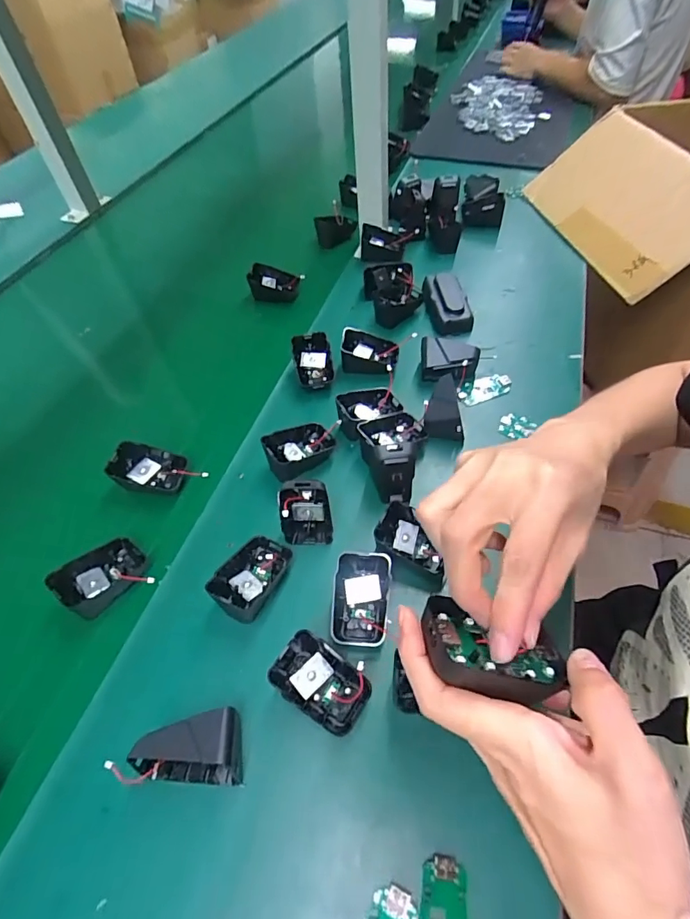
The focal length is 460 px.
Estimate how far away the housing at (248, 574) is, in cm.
38.9
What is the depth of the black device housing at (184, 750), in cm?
31.4
